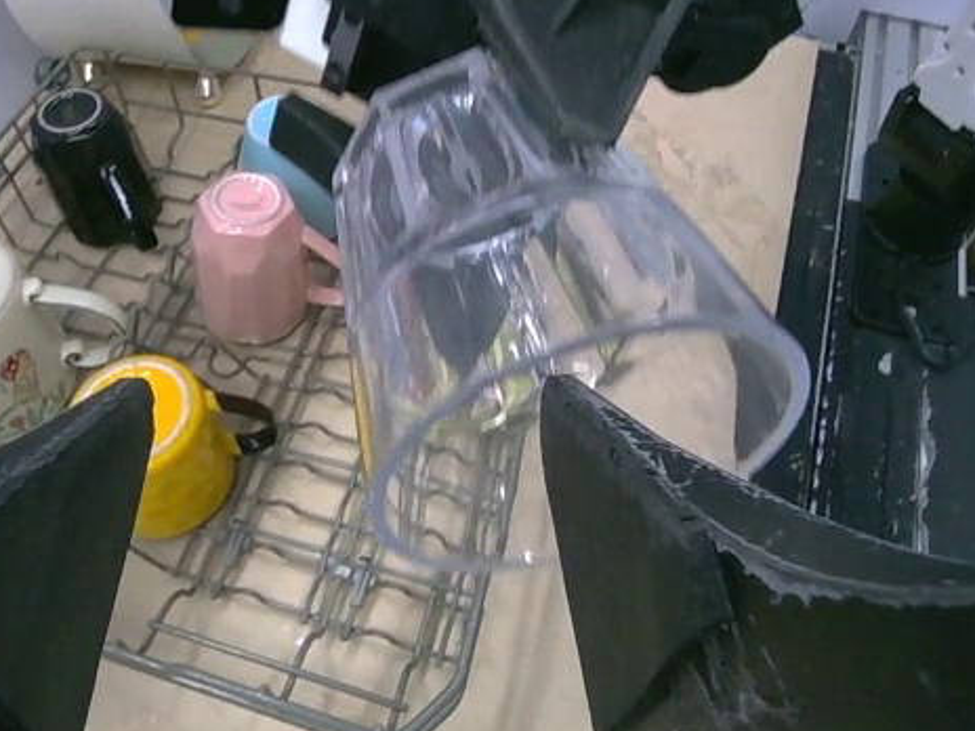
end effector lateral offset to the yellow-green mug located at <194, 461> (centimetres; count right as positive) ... -10.5
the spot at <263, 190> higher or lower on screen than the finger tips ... higher
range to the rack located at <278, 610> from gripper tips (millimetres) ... 395
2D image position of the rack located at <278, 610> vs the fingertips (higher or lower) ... lower
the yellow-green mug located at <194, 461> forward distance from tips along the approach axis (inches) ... 6.1
